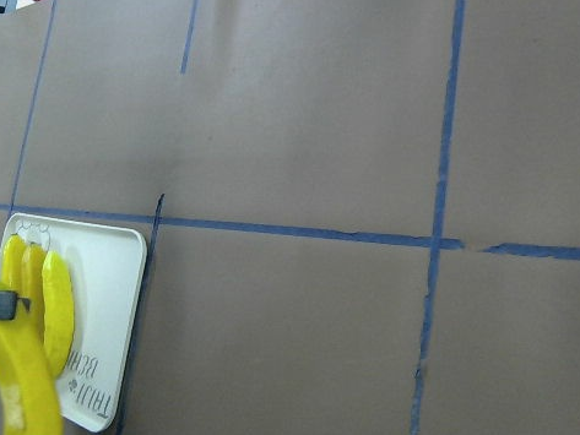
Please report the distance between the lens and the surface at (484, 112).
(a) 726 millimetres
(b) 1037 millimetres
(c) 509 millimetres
(c) 509 millimetres
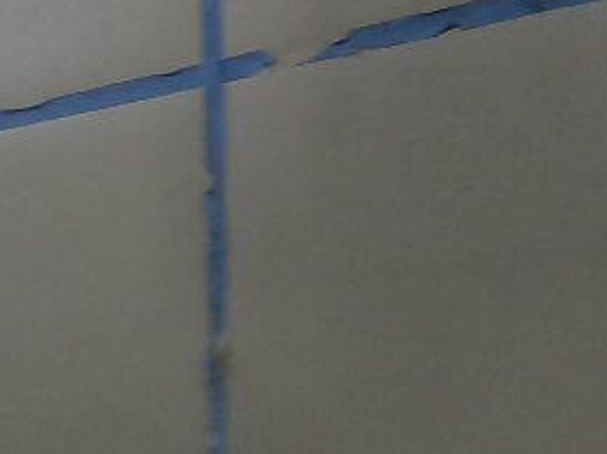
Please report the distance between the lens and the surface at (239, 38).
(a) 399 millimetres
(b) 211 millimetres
(a) 399 millimetres
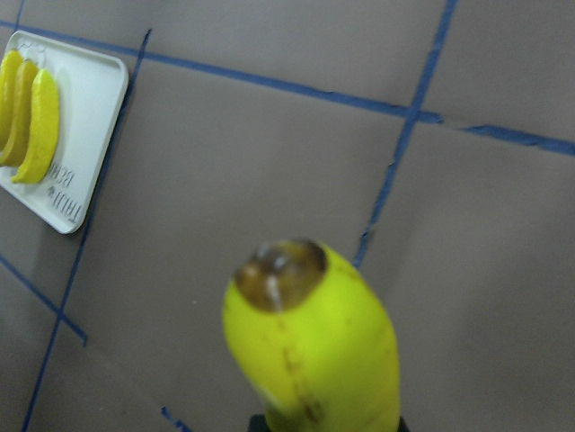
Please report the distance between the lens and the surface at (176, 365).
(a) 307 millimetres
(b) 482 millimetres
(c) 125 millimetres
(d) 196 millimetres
(b) 482 millimetres
